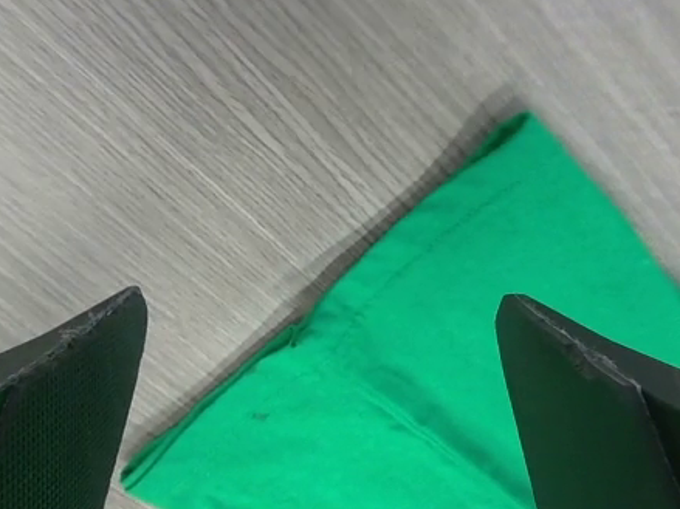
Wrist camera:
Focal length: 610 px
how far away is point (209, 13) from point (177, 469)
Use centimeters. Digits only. 17.9
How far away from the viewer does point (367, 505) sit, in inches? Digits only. 10.7
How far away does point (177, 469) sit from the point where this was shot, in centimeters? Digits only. 25.3
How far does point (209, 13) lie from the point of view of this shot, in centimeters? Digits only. 19.1
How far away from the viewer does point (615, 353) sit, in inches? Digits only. 4.1
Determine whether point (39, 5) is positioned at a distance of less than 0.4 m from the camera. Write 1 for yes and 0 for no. 1
